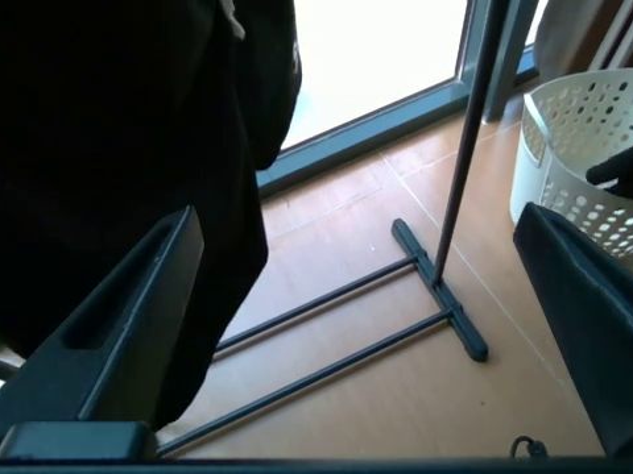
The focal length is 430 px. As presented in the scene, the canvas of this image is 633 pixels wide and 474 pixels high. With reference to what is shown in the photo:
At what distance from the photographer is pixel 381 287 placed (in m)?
1.041

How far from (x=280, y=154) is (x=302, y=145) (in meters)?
0.067

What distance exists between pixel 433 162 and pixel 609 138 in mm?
429

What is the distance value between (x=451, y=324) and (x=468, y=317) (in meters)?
0.048

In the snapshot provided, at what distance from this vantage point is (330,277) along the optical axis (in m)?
1.069

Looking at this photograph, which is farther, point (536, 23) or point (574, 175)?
point (536, 23)

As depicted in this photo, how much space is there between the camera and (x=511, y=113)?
1255 mm

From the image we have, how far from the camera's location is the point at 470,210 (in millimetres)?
1115

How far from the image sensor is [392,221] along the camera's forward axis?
1.125 meters

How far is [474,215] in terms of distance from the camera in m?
1.105

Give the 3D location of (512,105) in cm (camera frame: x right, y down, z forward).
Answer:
(59.6, -39.9, 127.1)

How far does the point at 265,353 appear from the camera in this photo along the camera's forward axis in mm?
999

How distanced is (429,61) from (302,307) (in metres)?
0.754

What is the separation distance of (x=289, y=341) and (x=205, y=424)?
254 mm

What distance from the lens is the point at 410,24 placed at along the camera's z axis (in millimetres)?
1044

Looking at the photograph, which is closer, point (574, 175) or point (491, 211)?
point (574, 175)

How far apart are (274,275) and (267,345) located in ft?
0.583

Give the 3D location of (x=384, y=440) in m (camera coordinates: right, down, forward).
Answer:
(0.142, 0.424, 0.876)

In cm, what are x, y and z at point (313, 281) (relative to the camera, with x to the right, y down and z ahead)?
(-0.7, 11.1, 107.1)

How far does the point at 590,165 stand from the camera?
105.2 cm
